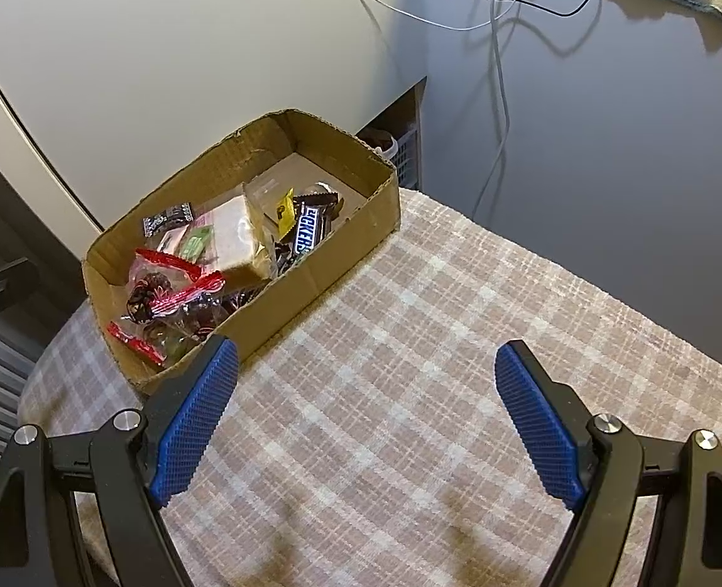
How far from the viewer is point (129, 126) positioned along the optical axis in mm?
302

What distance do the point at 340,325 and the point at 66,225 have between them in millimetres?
282

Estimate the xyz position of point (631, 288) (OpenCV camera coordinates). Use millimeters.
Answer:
(596, 9, 707)

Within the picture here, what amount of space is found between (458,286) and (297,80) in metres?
0.345

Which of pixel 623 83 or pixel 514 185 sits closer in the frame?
pixel 623 83

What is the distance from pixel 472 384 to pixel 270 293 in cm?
15.3

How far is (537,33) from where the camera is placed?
45.5 centimetres

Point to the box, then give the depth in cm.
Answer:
[311, 288], 29.0 cm

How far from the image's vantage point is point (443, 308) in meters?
0.292

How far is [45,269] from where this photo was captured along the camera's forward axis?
0.386 meters

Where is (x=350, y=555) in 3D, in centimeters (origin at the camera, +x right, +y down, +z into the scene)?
(-0.7, 17.4, 21.2)

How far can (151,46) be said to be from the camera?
0.269 meters

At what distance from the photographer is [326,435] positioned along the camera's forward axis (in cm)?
25.7

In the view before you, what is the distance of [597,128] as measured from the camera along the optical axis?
51.2cm

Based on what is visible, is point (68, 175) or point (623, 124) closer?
point (68, 175)

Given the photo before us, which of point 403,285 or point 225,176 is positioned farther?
point 225,176

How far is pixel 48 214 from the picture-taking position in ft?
0.881

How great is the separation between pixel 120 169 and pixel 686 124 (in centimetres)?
75.2
